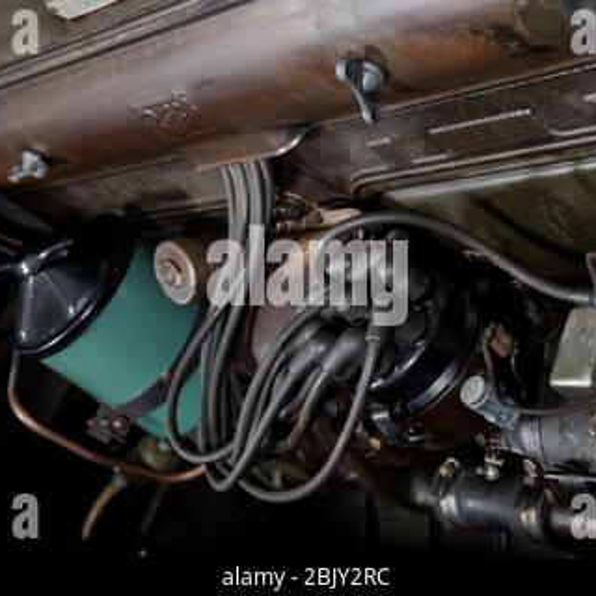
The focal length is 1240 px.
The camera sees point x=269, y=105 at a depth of 788 millimeters.
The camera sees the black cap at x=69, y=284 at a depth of 897 millimeters.
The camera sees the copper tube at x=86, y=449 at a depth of 1014 millimeters.
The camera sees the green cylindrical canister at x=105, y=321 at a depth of 899 millimeters.
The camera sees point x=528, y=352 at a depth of 867 millimeters.
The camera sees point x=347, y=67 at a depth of 730 millimeters.
